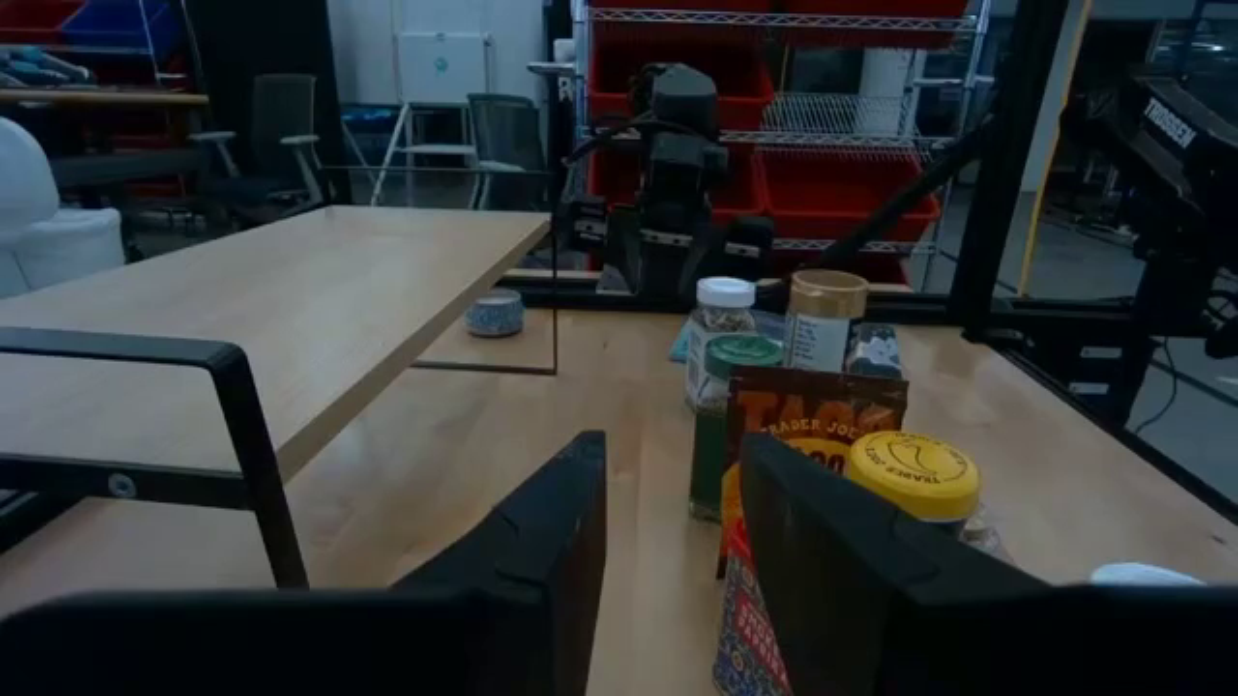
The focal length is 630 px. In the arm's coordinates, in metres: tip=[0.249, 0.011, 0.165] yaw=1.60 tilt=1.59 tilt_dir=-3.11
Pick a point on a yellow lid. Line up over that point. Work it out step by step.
Yellow lid: pixel (910, 466)
Where the gripper would land: below the picture
Gap right in the picture ~ 0.101 m
Gap up in the picture ~ 0.115 m
Picture right, in the arm's axes = (cos(yaw), sin(yaw)) = (cos(1.60), sin(1.60)) = (-0.029, 1.000)
Picture up, in the arm's axes = (-sin(yaw), cos(yaw)) = (-1.000, -0.029)
Move = gap right * picture right + gap up * picture up = 0.101 * (-0.029, 1.000) + 0.115 * (-1.000, -0.029) = (-0.118, 0.098) m
Target = tip + move = (0.249, 0.011) + (-0.118, 0.098) = (0.131, 0.109) m
Length of the move = sqrt((-0.118)**2 + 0.098**2) = 0.153 m
Lined up before the move (within 0.02 m)? 0.153 >= 0.02, so no
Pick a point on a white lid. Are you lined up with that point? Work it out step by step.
White lid: pixel (728, 292)
Where the gripper would land: below the picture
Gap right in the picture ~ 0.069 m
Gap up in the picture ~ 0.361 m
Picture right, in the arm's axes = (cos(yaw), sin(yaw)) = (cos(1.60), sin(1.60)) = (-0.029, 1.000)
Picture up, in the arm's axes = (-sin(yaw), cos(yaw)) = (-1.000, -0.029)
Move = gap right * picture right + gap up * picture up = 0.069 * (-0.029, 1.000) + 0.361 * (-1.000, -0.029) = (-0.363, 0.059) m
Target = tip + move = (0.249, 0.011) + (-0.363, 0.059) = (-0.114, 0.070) m
Length of the move = sqrt((-0.363)**2 + 0.059**2) = 0.368 m
Lined up (within 0.02 m)? 0.368 >= 0.02, so no
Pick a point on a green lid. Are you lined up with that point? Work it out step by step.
Green lid: pixel (745, 347)
Where the gripper would land: below the picture
Gap right in the picture ~ 0.061 m
Gap up in the picture ~ 0.245 m
Picture right, in the arm's axes = (cos(yaw), sin(yaw)) = (cos(1.60), sin(1.60)) = (-0.029, 1.000)
Picture up, in the arm's axes = (-sin(yaw), cos(yaw)) = (-1.000, -0.029)
Move = gap right * picture right + gap up * picture up = 0.061 * (-0.029, 1.000) + 0.245 * (-1.000, -0.029) = (-0.247, 0.054) m
Target = tip + move = (0.249, 0.011) + (-0.247, 0.054) = (0.002, 0.065) m
Length of the move = sqrt((-0.247)**2 + 0.054**2) = 0.253 m
Lined up (within 0.02 m)? 0.253 >= 0.02, so no
